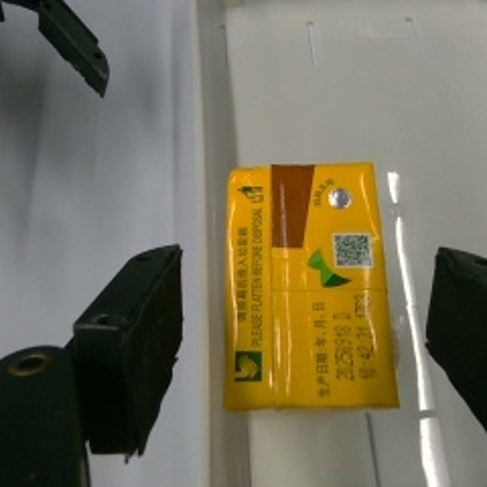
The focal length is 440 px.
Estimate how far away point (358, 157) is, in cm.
25.1
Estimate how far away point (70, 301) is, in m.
0.220
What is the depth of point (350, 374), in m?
0.102
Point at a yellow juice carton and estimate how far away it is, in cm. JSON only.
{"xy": [309, 291], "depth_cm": 10.9}
